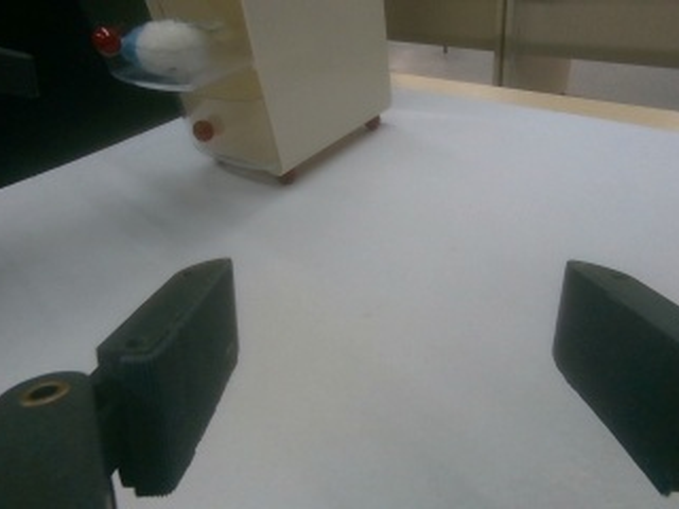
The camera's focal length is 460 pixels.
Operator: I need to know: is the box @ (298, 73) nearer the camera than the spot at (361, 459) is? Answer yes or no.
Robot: no
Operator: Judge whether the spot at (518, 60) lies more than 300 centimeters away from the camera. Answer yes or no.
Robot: no
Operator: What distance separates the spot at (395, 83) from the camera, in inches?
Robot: 24.5 inches
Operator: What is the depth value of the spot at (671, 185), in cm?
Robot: 32.0 centimeters
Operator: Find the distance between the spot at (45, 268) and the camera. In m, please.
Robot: 0.355 meters
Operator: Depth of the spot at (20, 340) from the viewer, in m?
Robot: 0.292 meters
